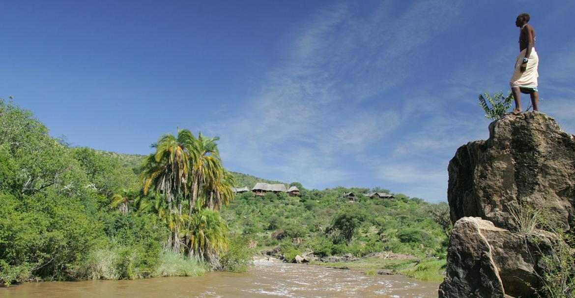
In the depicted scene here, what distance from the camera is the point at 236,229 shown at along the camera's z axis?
57188 mm

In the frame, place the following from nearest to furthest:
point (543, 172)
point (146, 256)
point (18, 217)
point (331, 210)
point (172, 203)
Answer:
point (543, 172) < point (18, 217) < point (146, 256) < point (172, 203) < point (331, 210)

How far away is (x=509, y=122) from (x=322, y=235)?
164ft

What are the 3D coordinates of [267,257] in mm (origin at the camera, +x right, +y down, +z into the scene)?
(-2505, 13338, 45688)

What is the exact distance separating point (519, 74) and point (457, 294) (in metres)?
4.72

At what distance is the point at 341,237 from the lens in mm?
51156

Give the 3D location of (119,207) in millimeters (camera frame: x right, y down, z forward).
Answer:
(-11587, 3992, 25609)

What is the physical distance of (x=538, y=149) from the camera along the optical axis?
714 cm

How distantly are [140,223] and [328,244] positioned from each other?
106 feet

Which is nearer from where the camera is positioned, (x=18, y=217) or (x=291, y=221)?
(x=18, y=217)

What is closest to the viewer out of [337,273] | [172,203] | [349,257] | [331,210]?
[172,203]

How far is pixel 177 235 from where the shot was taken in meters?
22.8

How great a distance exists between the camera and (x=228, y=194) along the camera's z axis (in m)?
30.2

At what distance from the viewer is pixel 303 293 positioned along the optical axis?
610 inches

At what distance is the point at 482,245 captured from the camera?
22.1 feet

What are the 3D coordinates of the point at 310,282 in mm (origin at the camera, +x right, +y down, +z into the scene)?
(1271, 7433, 20688)

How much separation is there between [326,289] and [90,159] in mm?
27447

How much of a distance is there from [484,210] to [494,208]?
0.60 feet

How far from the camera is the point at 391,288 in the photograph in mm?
17672

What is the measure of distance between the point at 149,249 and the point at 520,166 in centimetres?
1748

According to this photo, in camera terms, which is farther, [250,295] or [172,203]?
[172,203]

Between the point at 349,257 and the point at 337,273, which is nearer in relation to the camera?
the point at 337,273

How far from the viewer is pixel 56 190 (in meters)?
18.7
